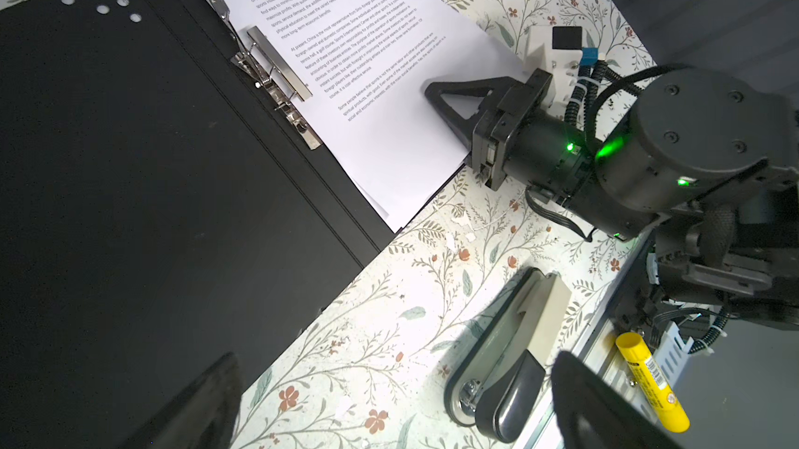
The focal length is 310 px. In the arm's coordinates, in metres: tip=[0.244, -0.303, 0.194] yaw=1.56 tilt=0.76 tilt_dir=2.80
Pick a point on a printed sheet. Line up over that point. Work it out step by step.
Printed sheet: pixel (359, 56)
Spot straight below the gripper: (327, 311)
Offset right in the picture ≈ 0.019 m
Offset up in the picture ≈ 0.224 m
Picture right, in the arm's axes = (cos(yaw), sin(yaw)) = (cos(1.56), sin(1.56)) = (0.011, 1.000)
Picture up, in the arm's axes = (-sin(yaw), cos(yaw)) = (-1.000, 0.011)
Move = offset right × picture right + offset up × picture up = 0.019 × (0.011, 1.000) + 0.224 × (-1.000, 0.011) = (-0.224, 0.021) m
Target = tip + move = (0.244, -0.303) + (-0.224, 0.021) = (0.020, -0.282) m
Length of the move = √((-0.224)² + 0.021²) = 0.225 m
Lined up before moving (within 0.02 m)? 0.225 ≥ 0.02, so no
